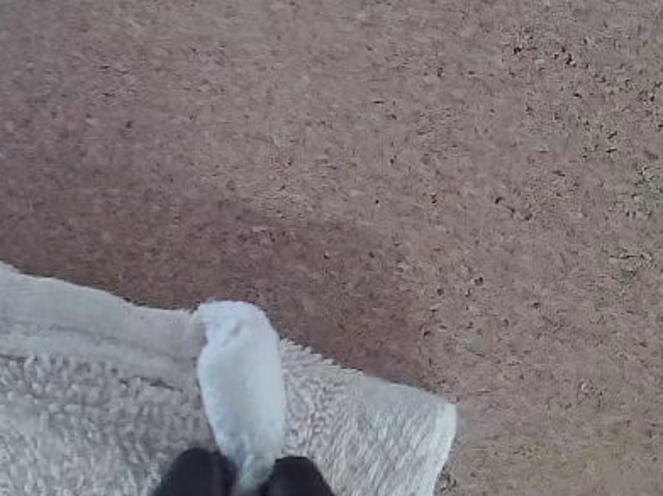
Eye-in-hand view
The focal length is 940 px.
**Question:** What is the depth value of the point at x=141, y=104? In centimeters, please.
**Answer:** 17.6 cm

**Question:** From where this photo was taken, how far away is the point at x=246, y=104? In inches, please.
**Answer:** 6.7 in

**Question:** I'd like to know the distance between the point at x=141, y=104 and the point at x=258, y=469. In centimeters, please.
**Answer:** 9.6 cm

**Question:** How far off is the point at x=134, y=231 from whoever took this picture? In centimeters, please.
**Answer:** 17.6 cm

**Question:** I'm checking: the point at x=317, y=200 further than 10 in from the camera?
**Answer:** no

